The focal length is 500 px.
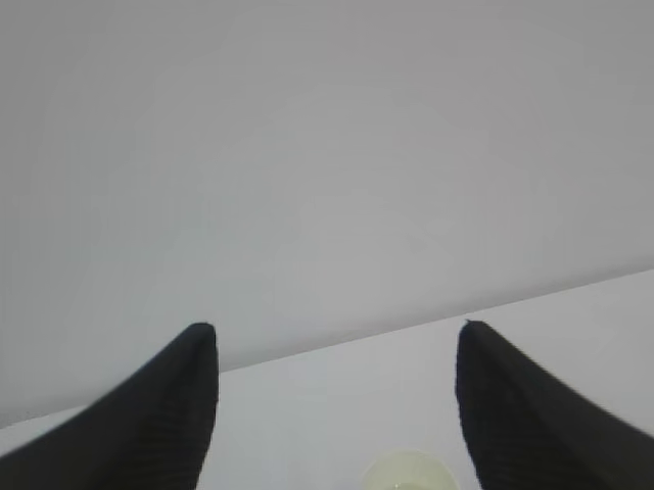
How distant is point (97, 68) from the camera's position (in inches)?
16.78

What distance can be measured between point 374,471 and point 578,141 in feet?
1.37

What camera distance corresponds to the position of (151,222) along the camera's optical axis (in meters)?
0.50

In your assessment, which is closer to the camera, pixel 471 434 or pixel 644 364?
pixel 471 434

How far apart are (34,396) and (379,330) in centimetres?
39.8

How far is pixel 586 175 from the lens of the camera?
0.58 meters

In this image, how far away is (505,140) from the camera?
537 millimetres

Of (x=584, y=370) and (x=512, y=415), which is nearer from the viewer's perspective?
(x=512, y=415)

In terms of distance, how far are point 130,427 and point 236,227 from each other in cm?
44.9

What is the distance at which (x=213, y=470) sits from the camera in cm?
45.0

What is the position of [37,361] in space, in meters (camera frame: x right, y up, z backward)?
(-0.310, -0.143, -0.544)

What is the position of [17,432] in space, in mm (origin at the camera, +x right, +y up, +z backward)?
(-321, -212, -525)

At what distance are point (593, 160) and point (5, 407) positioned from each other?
2.338 ft

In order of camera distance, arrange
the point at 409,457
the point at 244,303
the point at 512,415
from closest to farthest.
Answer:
the point at 512,415 < the point at 409,457 < the point at 244,303

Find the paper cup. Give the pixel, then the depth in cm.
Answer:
(410, 473), 35.0 cm

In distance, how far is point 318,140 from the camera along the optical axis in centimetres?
49.3

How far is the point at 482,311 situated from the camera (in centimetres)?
60.3

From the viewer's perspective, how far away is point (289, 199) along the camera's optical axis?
0.52 m
